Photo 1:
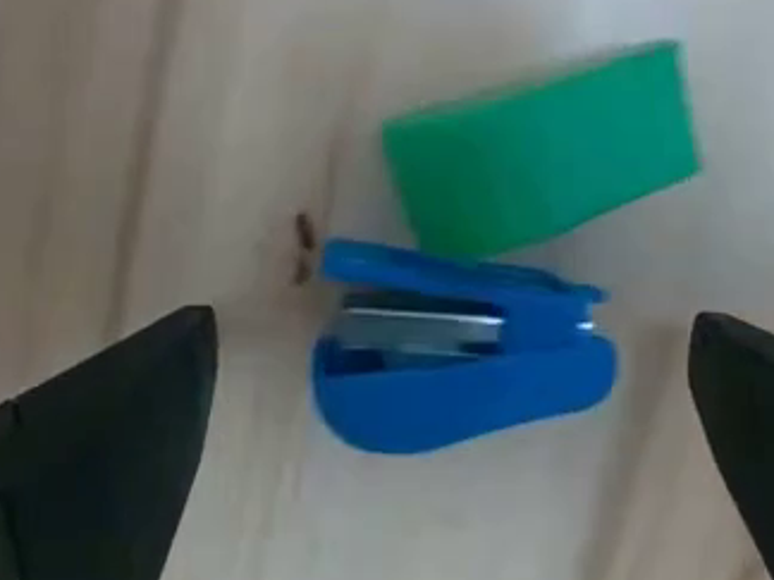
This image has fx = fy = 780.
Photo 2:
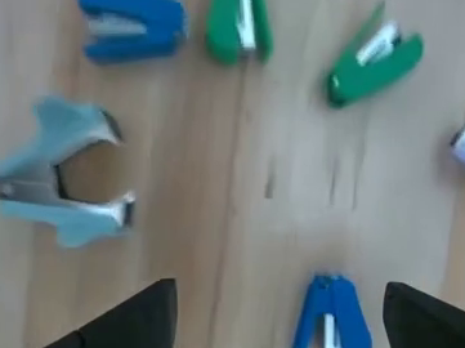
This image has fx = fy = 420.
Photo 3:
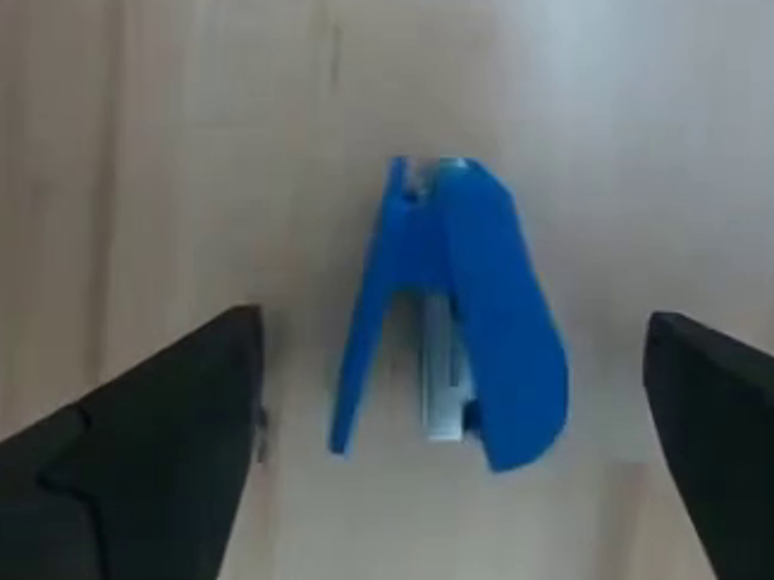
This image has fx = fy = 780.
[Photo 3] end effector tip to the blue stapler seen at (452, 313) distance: 0.012 m.
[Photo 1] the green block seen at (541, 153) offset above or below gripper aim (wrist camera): 0.030 m up.
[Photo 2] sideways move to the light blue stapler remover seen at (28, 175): 0.090 m to the left.
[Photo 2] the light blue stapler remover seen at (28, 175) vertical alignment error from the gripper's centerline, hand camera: 0.019 m up.
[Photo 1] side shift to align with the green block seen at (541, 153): 0.008 m to the right.
